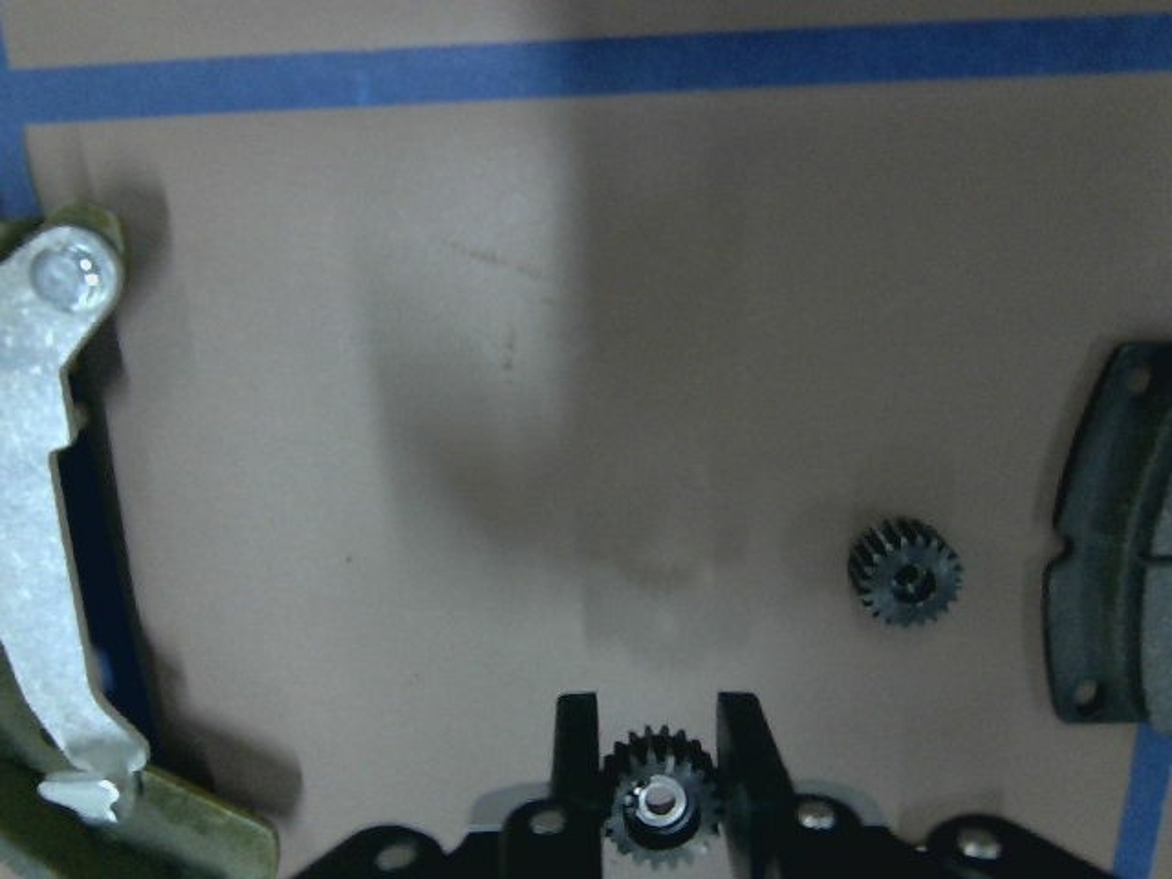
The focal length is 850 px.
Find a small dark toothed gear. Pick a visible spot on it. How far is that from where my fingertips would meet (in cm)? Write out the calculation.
Where the fingertips would meet: pixel (656, 747), depth ≈ 16.0 cm
Small dark toothed gear: pixel (905, 572), depth ≈ 18.1 cm
Ahead = object depth − fingertip depth = 18.1 − 16.0 = 2.1 cm
Right of the fingertips ≈ 5.5 cm
Down from the fingertips ≈ -3.0 cm
Straight-line distance = √(ahead² + right² + down²) = √(2.1² + 5.5² + (-3.0)²) = 6.6 cm
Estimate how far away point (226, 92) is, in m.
0.160
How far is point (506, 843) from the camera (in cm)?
10.9
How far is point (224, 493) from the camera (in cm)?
18.5
